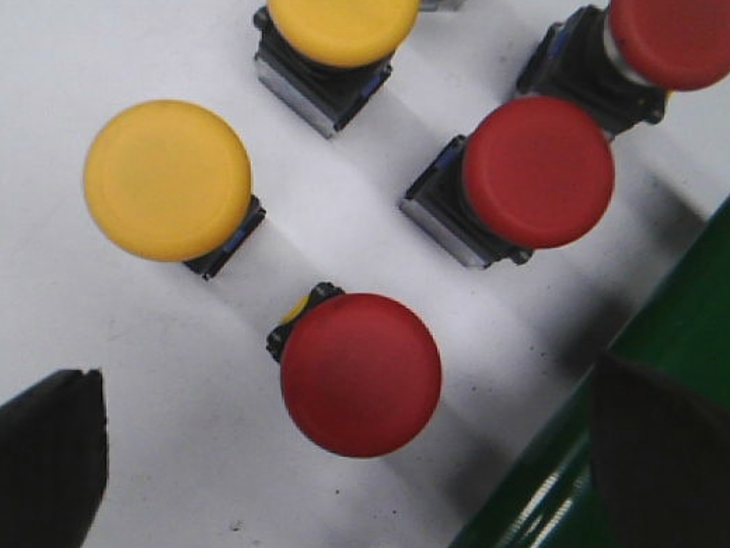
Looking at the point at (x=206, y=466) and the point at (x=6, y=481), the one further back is the point at (x=206, y=466).
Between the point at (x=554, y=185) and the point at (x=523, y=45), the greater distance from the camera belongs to the point at (x=523, y=45).
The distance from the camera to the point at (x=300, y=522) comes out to 0.230 metres.
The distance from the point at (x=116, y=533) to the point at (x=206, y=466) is 0.034 metres.
